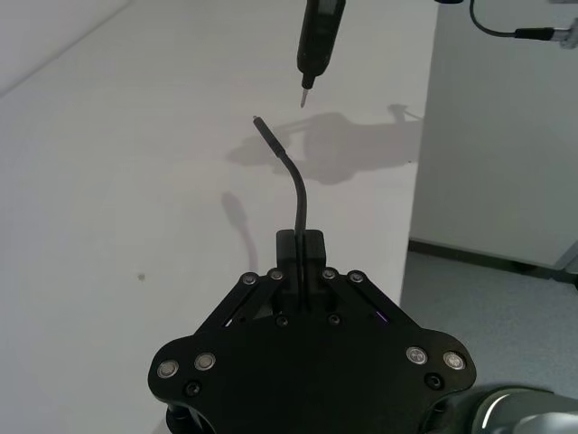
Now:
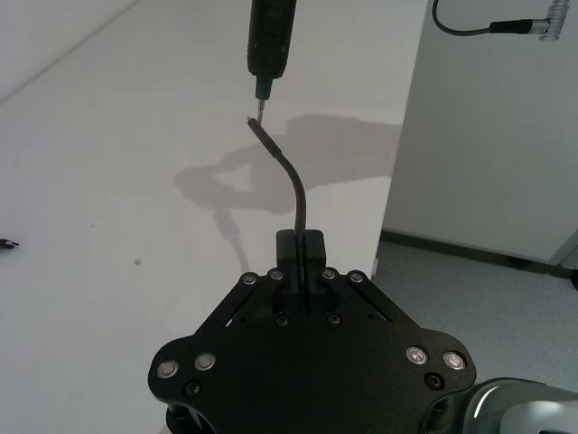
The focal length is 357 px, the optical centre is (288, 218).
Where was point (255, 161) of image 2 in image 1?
[265, 159]
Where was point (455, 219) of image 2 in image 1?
[459, 223]
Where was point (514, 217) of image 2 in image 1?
[519, 221]
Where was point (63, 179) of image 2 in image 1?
[58, 178]
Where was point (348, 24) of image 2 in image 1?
[357, 20]
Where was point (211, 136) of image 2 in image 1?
[217, 134]
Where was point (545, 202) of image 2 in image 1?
[552, 205]
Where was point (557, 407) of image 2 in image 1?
[572, 418]
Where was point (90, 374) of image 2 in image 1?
[87, 394]
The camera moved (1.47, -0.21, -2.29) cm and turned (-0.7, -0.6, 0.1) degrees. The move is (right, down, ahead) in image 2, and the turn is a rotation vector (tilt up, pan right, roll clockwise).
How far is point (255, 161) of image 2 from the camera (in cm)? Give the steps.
In image 1: (265, 159)
Lens distortion: small
With the camera's turn undone = (265, 159) rotated by (0.7, 0.6, -0.1) degrees = (269, 155)
Shift in x = 269 - 255 = 14 px
Pixels from centre = 269 - 288 = -19 px
Depth = (focal length · move right - pixels from centre · move ahead) / shift = (357 · 1.47 - (-19) · (-2.29)) / 14 = (524.79 - 43.51) / 14 = 481.28 / 14 = 34.4 cm
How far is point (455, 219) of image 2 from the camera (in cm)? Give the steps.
In image 1: (459, 223)
Lens distortion: small
With the camera's turn undone = (459, 223) rotated by (0.7, 0.6, -0.1) degrees = (464, 218)
Shift in x = 464 - 455 = 9 px, too small to triangulate
Depth ≈ 108.7 cm
